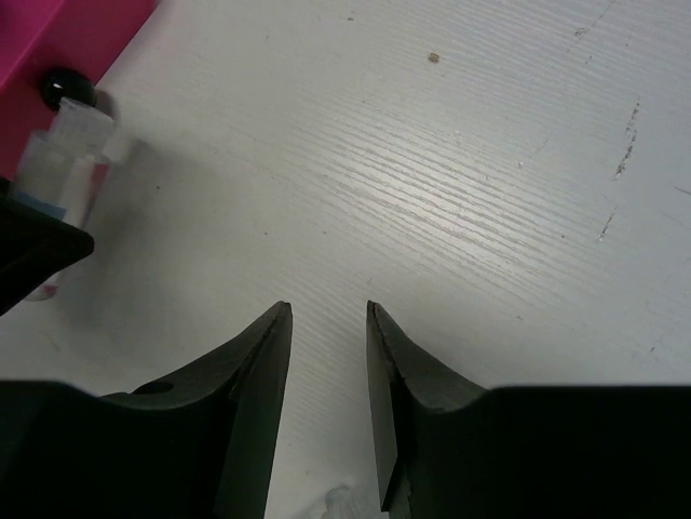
Need depth of point [43, 54] from the camera. Answer in mm.
Answer: 246 millimetres
Say the depth of point [611, 220]. Answer in mm.
Answer: 209 millimetres
Measure point [202, 322] to point [43, 54], straight line. Answer in mm.
Answer: 183 millimetres
Checking: how far is point [437, 340] from my camera right now in mm?
Answer: 229 millimetres
Depth reading at point [308, 69] in mm?
Answer: 250 millimetres
